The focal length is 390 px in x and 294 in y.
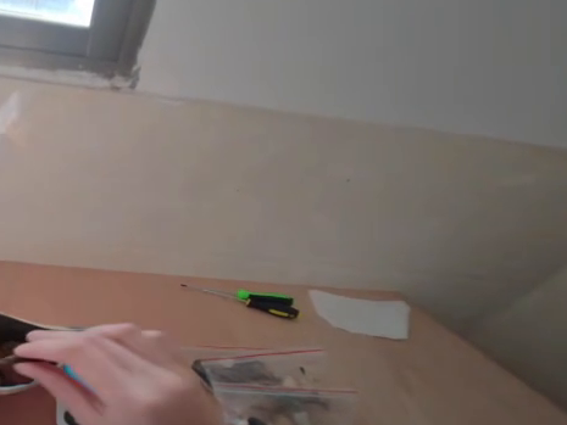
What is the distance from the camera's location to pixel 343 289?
0.868 meters

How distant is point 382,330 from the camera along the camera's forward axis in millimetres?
768

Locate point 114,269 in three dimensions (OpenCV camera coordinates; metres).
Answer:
(-0.261, 0.122, 0.647)

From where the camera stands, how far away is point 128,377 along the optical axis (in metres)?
0.145

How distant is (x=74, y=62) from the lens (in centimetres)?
49.8

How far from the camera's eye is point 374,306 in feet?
2.778

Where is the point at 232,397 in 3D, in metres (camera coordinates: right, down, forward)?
(-0.036, 0.259, 0.415)

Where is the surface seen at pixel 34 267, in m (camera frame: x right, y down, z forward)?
(-0.378, 0.107, 0.562)

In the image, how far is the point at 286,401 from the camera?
0.449m

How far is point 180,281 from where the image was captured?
2.265 ft

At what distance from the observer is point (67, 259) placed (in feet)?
2.000

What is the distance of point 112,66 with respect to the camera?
51.9 cm
